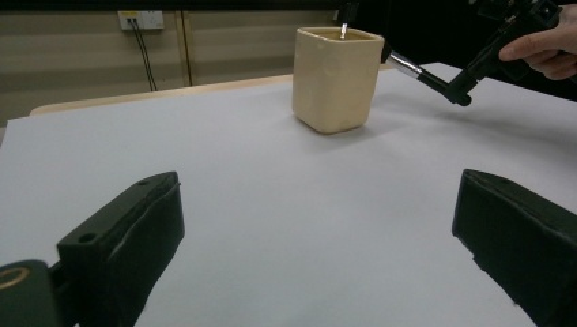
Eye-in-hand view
**Question:** Given pixel (x=61, y=32) and pixel (x=302, y=222), return the one closer to the camera.
**Answer:** That would be pixel (x=302, y=222).

**Question:** Give me the depth of pixel (x=474, y=199).
**Answer:** Close to 8.3cm.

**Question:** What distance separates pixel (x=60, y=47) from pixel (x=474, y=199)?
**Answer:** About 150.0cm.

**Question:** is the camera less than 20cm away from pixel (x=85, y=116)
**Answer:** no

**Question:** Give me the depth of pixel (x=460, y=220).
**Answer:** It's 9.0cm away.

**Question:** Along the viewing direction, how far away is pixel (x=2, y=86)?
**Answer:** 111.1cm, roughly.

**Question:** How far back from the lens is pixel (x=60, y=47)?
**Answer:** Approximately 114.7cm.

